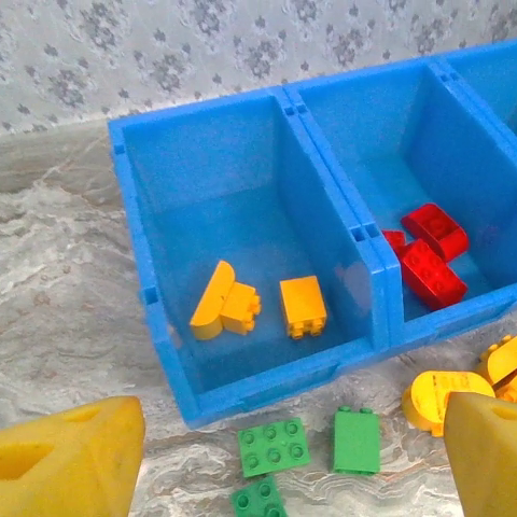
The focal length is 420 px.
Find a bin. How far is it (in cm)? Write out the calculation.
Pixel: (260, 393)
Edge pixels: (140, 277), (354, 219)
Apparent size = sqrt((354 - 140)**2 + (277 - 219)**2) = 222 px
True size ~ 14.8 cm
Distance = focal length * true size / apparent size = 420 * 14.8 / 222 = 28.0 cm
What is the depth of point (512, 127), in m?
0.51
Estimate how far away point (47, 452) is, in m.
0.07
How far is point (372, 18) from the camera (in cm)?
52.2
